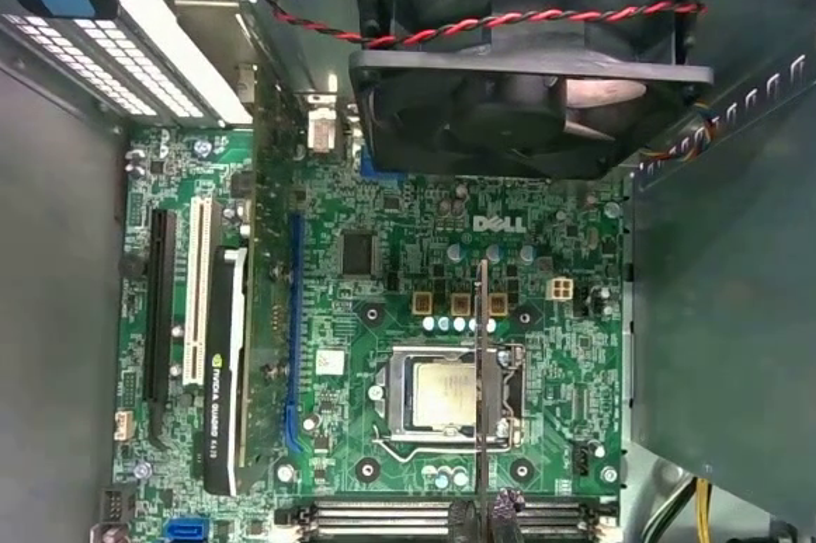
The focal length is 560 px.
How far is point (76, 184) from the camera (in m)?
0.233
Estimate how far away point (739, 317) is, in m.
0.193
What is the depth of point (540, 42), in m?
0.134
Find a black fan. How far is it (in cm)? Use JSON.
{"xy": [544, 101], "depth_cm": 16.6}
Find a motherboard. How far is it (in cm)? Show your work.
Position in the image: (301, 393)
Endpoints: (119, 348), (621, 393)
Apparent span = √((621 - 119)² + (393 - 348)²) = 504 px
Physical span ≈ 24.5 cm
Depth = focal length · physical span / apparent span = 560 · 24.5 / 504 = 27.2 cm
